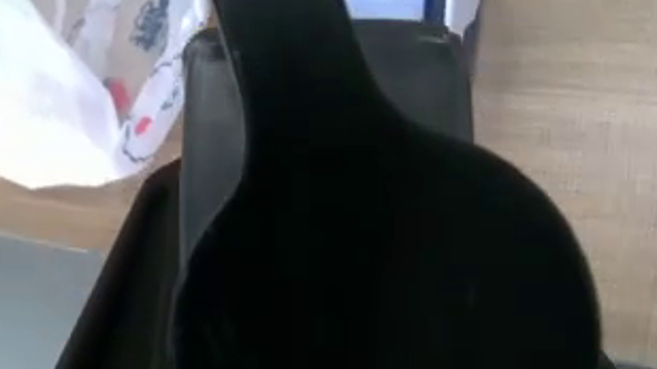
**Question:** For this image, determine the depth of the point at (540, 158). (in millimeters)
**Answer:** It's about 396mm away.

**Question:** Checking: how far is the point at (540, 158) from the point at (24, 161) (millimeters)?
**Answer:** Around 331mm, point to point.

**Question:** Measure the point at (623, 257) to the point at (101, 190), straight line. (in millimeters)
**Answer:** That's roughly 336mm.

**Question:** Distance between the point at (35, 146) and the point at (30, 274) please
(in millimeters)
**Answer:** Estimated: 1054mm.

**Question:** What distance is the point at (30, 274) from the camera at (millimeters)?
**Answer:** Depth: 1388mm.

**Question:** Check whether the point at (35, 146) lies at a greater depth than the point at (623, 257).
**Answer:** yep

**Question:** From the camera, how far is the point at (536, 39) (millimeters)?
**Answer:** The depth is 406mm.

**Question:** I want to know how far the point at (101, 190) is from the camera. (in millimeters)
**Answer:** It's 491mm away.

